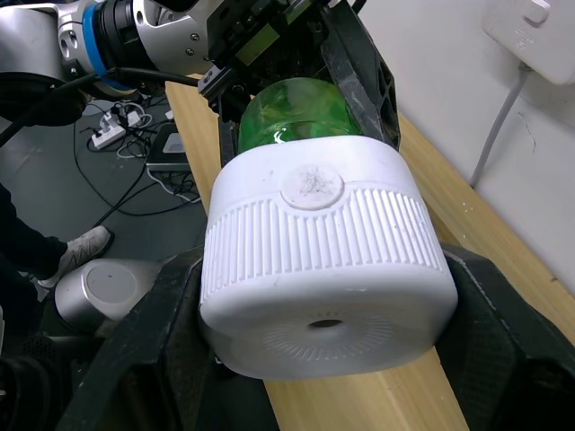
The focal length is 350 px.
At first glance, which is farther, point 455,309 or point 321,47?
point 321,47

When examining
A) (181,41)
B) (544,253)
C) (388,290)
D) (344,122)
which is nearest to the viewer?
(388,290)

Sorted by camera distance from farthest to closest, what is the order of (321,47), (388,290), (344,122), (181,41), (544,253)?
(544,253)
(181,41)
(321,47)
(344,122)
(388,290)

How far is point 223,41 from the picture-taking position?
12.9 cm

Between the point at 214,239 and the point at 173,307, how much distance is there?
16mm

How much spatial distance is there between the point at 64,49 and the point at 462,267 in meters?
0.288

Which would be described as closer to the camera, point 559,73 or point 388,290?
point 388,290

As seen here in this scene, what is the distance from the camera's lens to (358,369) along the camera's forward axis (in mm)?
94

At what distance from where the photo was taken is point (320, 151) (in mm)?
76

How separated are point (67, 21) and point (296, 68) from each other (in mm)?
195

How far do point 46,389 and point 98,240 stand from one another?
3.351ft

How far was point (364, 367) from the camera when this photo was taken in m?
0.093

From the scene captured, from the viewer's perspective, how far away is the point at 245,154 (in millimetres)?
81

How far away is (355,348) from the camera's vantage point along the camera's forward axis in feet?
0.278

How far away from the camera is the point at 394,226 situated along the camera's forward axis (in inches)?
2.61

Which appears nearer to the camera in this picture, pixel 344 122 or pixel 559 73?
pixel 344 122

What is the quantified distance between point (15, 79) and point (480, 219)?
0.422 metres

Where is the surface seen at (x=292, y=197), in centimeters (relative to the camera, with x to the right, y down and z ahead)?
(0.1, -0.4, 6.8)

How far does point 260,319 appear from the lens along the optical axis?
0.214 ft

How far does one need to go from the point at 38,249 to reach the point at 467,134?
1140 millimetres

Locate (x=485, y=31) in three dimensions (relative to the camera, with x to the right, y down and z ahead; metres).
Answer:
(0.153, -0.143, 0.270)

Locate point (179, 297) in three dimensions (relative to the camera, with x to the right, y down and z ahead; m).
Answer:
(-0.021, 0.016, 0.066)

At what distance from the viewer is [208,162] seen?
1.547ft
